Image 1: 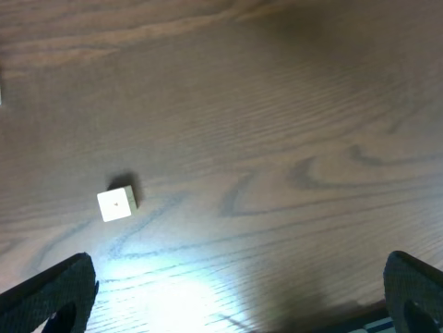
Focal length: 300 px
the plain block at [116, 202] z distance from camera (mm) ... 323
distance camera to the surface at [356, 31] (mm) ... 355
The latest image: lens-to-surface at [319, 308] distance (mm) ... 363
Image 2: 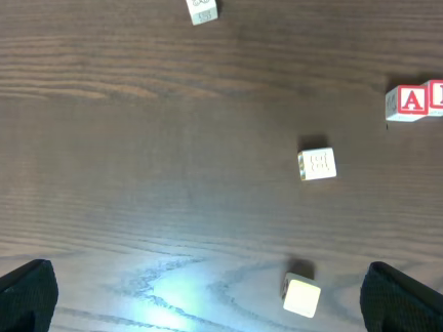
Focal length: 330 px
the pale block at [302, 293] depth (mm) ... 332
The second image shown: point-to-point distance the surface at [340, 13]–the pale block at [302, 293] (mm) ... 308
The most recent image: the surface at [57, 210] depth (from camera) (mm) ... 381
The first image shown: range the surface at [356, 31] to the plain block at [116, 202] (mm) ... 343
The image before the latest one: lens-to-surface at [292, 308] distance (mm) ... 362
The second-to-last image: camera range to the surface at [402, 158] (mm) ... 360
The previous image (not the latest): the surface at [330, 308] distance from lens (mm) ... 363
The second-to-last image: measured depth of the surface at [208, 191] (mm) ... 356
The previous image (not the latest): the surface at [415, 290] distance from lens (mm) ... 74
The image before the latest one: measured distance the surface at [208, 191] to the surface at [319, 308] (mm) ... 199
